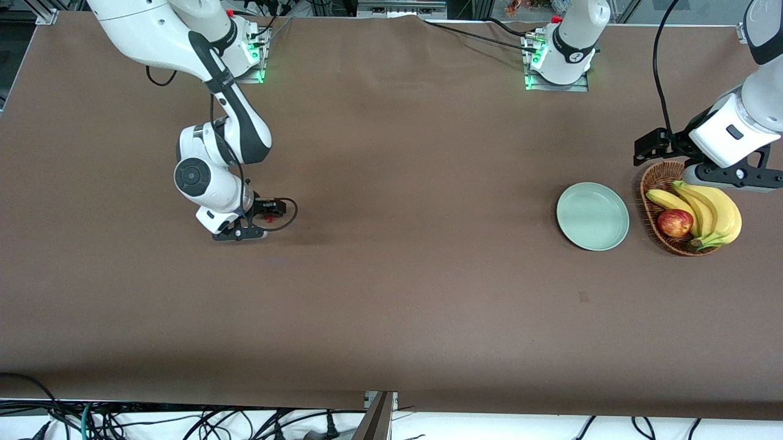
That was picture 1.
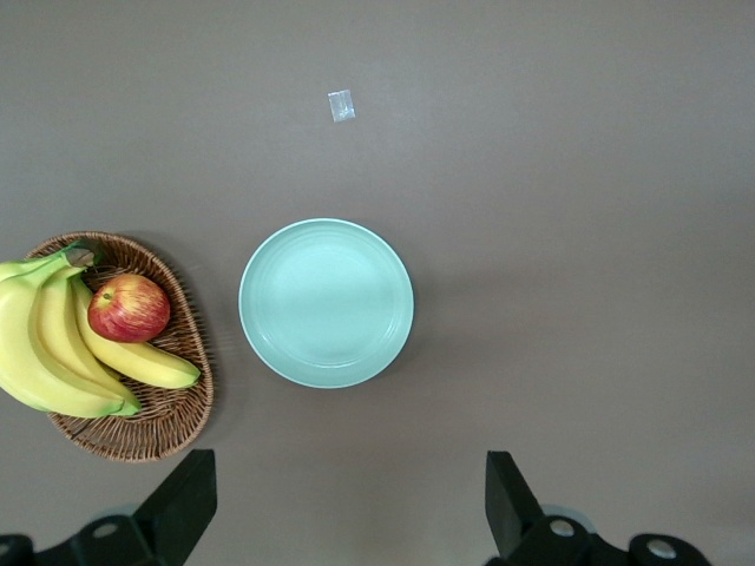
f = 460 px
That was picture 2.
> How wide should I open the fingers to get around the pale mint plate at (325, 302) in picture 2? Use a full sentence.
The pale mint plate at (325, 302) in picture 2 is approximately 19.9 cm in width.
